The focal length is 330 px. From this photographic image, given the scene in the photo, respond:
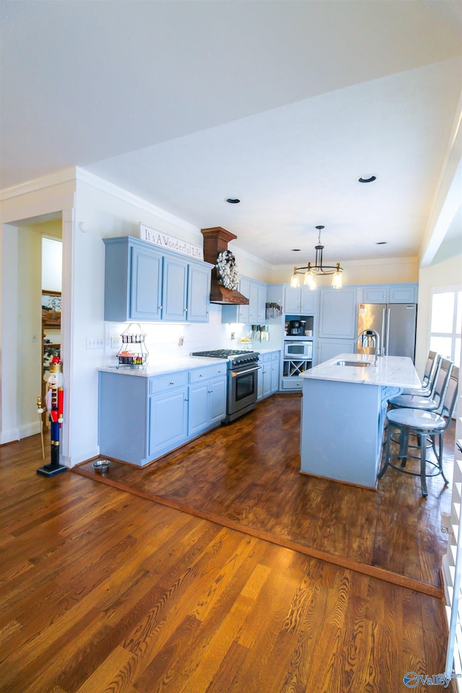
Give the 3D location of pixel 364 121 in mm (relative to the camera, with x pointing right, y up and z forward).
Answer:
(873, 1474, 2168)

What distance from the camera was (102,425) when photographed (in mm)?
3309

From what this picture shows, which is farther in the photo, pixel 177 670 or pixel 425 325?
pixel 425 325

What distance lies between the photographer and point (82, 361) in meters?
3.10

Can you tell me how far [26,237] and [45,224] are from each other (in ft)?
0.95

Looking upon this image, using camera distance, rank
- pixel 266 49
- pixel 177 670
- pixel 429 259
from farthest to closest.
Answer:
pixel 429 259 → pixel 266 49 → pixel 177 670

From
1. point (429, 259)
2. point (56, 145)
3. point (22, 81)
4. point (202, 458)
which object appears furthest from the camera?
point (429, 259)

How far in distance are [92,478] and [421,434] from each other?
2.82m

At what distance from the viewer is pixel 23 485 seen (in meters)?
2.73

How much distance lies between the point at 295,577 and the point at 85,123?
3134mm

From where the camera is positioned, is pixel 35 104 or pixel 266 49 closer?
pixel 266 49

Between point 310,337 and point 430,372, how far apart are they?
8.98 ft

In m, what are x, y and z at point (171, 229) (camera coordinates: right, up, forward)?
(-0.76, 1.48, 4.20)

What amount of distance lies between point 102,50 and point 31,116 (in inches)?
35.4

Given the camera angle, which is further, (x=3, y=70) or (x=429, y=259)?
(x=429, y=259)

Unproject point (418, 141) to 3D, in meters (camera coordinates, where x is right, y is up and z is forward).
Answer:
(1.34, 1.47, 2.38)

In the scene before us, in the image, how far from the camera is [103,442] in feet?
10.9

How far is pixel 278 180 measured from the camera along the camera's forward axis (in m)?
3.07

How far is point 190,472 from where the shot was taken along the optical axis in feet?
10.0

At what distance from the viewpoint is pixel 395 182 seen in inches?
120

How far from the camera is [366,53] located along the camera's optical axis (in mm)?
1568

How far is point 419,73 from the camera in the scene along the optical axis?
68.0 inches

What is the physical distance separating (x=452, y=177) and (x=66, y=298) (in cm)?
319
